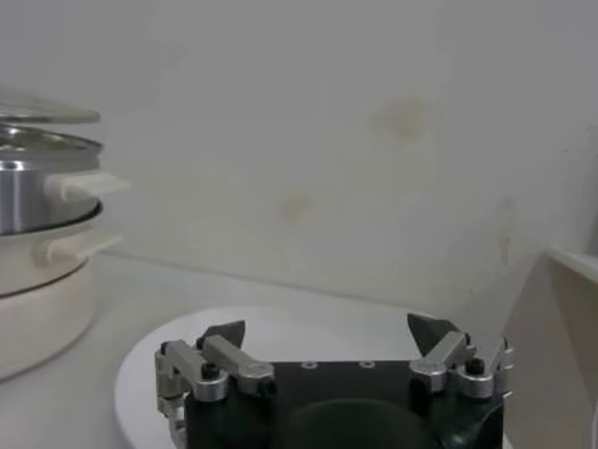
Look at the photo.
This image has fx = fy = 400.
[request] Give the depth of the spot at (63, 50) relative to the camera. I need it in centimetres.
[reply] It's roughly 69.1 cm from the lens.
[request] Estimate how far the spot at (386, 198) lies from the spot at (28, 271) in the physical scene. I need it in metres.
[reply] Around 0.518 m.
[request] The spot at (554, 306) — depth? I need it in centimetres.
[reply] That's 70.9 cm.
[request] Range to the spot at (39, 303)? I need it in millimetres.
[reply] Somewhere near 385 mm.
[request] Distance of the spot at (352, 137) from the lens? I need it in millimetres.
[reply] Looks like 670 mm.
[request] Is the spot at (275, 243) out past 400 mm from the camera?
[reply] Yep.
